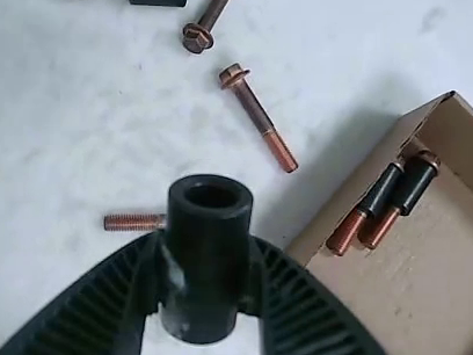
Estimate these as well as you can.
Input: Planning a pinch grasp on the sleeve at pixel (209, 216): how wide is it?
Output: around 2.0 cm
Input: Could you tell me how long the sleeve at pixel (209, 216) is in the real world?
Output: around 4.2 cm
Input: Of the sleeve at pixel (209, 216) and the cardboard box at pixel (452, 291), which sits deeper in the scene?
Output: the cardboard box
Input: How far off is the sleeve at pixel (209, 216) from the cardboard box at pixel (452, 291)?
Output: around 27.2 cm
